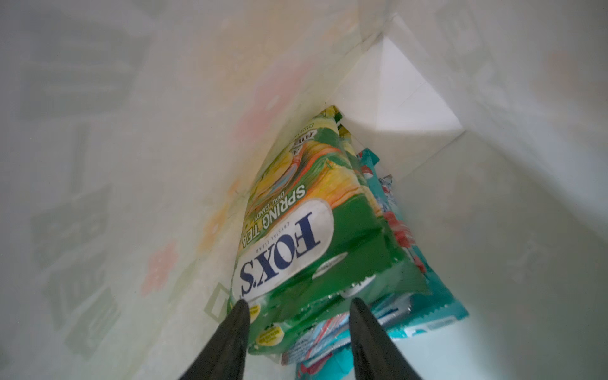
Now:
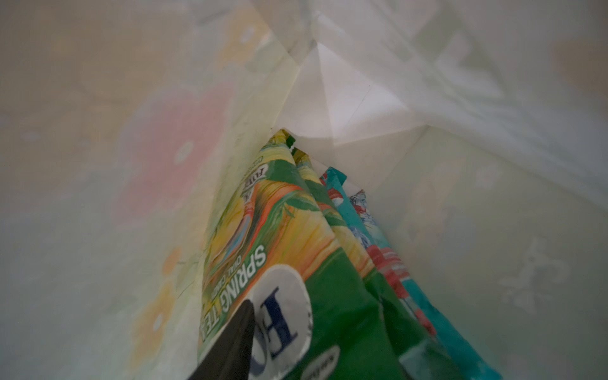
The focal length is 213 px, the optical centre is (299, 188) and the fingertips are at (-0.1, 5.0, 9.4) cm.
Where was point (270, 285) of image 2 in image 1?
[305, 211]
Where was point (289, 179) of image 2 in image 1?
[332, 143]
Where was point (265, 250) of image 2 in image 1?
[305, 188]
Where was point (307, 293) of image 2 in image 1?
[332, 217]
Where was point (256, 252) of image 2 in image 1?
[298, 189]
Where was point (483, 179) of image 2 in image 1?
[502, 183]
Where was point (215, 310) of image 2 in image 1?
[257, 227]
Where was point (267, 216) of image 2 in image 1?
[310, 166]
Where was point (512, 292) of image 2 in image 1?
[511, 270]
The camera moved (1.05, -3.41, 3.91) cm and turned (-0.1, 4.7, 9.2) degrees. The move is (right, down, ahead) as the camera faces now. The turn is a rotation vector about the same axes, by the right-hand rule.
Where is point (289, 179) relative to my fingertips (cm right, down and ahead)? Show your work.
Match in image 1: (332, 143)
Lens distortion: small, but non-square pixels can throw off triangulation
Estimated depth ≈ 13.3 cm
Right of the camera = (x - centre x) · depth / focal length = (289 - 299) · 13.3 / 213 = -0.6 cm
Down from the camera = (y - centre y) · depth / focal length = (179 - 188) · 13.3 / 213 = -0.6 cm
Offset = (right, down, depth) - fingertips = (-0.6, -0.6, 13.3) - (-0.1, 5.0, 9.4) = (-0.5, -5.6, 3.9) cm
Is that point where the fingertips would close? no
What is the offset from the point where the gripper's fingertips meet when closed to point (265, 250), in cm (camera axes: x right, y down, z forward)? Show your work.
Match in image 1: (305, 188)
Lens distortion: small
Without the rotation = (305, 188) rotated by (0.1, -4.7, -9.2) degrees = (287, 188)
Disparity in y = 188 - 250 = -62 px
Pixels from centre = 188 - 188 = 0 px
Depth = (focal length · move down - pixels from centre · move ahead) / disparity = (213 · (-3.41) - 0 · 3.91) / (-62) = (-726.33 - 0) / (-62) = -726.33 / (-62) = 11.7 cm
Right of the camera ≈ -1.9 cm
Down from the camera ≈ 3.2 cm
Offset = (right, down, depth) - fingertips = (-1.9, 3.2, 11.7) - (-0.1, 5.0, 9.4) = (-1.8, -1.8, 2.3) cm
Is that point where the fingertips would close? no
